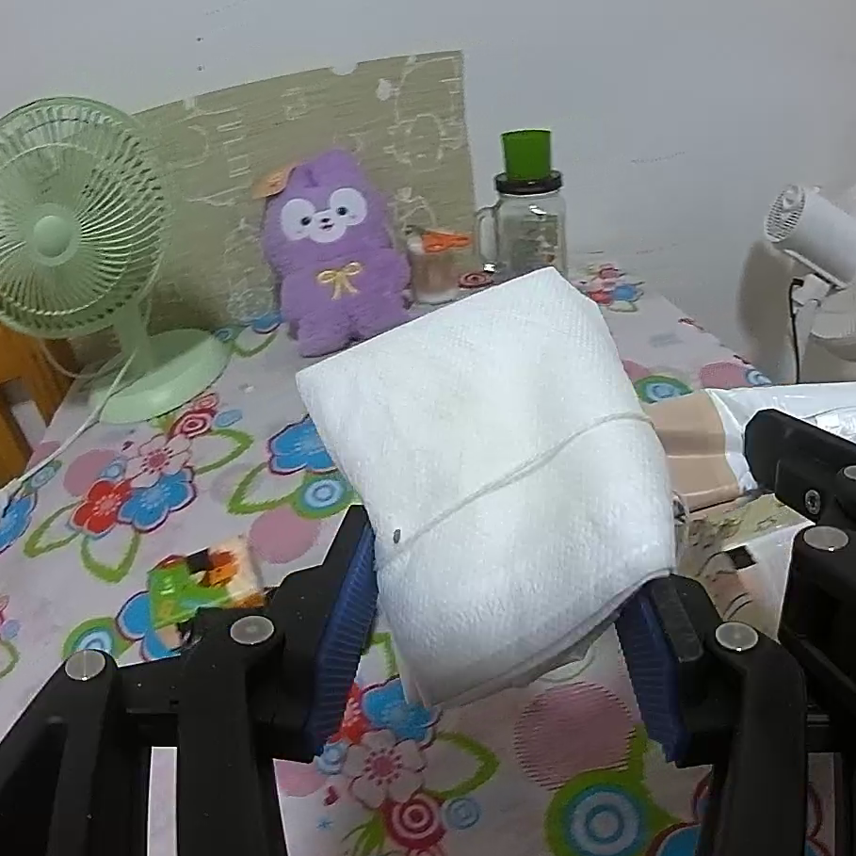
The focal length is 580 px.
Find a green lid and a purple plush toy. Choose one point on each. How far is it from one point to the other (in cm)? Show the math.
Green lid: at (526, 149), depth ~ 55.6 cm
Purple plush toy: at (343, 277), depth ~ 56.4 cm
Gap in the image plane ~ 22.6 cm
Depth gap = 56.4 - 55.6 = 0.8 cm
Straight-line distance = sqrt(gap in the image plane**2 + depth gap**2) = sqrt(22.6**2 + 0.8**2) = 22.6 cm
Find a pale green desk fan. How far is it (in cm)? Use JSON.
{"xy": [60, 213], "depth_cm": 35.6}
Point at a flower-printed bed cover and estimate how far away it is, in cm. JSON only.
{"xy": [531, 808], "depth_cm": 20.5}
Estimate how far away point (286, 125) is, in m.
0.592
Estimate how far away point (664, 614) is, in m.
0.080
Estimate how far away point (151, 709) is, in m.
0.061
